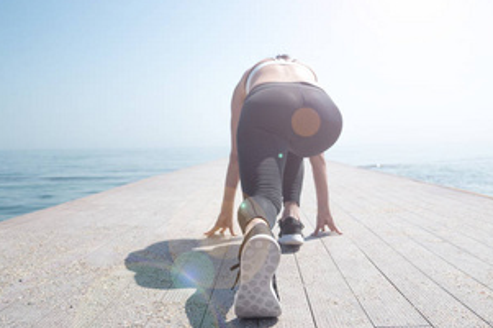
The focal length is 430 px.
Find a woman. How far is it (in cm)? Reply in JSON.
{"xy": [275, 171], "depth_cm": 135.3}
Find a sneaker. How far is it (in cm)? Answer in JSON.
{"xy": [257, 276], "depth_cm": 117.1}
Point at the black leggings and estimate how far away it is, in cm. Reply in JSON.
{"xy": [280, 143], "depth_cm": 140.3}
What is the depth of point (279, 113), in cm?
138.3
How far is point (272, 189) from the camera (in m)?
1.317
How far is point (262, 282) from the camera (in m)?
1.175
